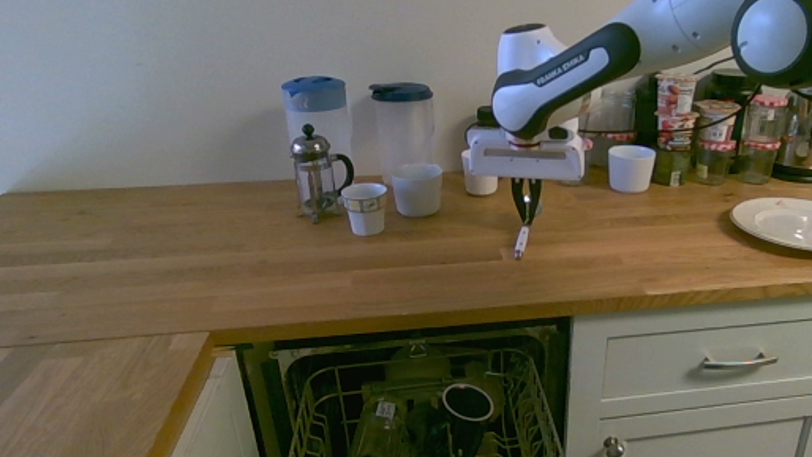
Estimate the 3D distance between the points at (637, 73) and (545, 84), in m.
0.121
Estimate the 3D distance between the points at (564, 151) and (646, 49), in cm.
31.7
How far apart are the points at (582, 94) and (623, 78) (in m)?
0.055
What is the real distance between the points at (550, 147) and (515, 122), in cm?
17.2
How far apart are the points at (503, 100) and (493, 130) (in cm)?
19.4
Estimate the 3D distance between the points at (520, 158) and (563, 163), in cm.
7.3
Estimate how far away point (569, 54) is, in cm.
79.4
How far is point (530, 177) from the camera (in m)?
1.094
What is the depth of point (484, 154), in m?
1.088
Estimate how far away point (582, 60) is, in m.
0.783
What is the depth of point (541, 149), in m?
1.057
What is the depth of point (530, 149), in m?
1.050
